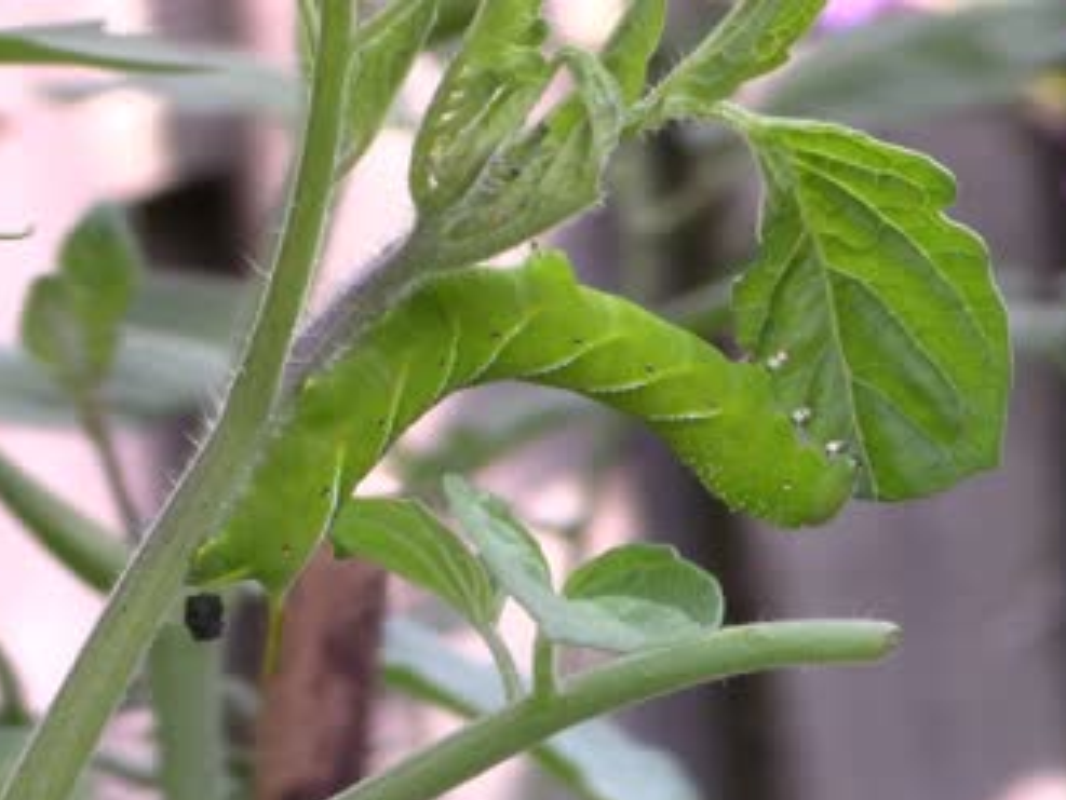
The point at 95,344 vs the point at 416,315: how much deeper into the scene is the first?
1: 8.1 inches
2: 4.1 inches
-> 1: 8.1 inches
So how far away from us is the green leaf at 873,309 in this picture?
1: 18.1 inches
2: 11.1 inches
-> 1: 18.1 inches
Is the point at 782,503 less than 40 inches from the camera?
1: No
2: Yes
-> 2: Yes
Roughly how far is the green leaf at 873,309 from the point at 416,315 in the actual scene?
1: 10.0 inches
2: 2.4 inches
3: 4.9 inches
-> 2: 2.4 inches
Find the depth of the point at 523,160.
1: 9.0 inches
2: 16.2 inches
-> 2: 16.2 inches
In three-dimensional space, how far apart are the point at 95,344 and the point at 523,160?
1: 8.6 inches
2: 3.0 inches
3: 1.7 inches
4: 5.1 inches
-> 1: 8.6 inches
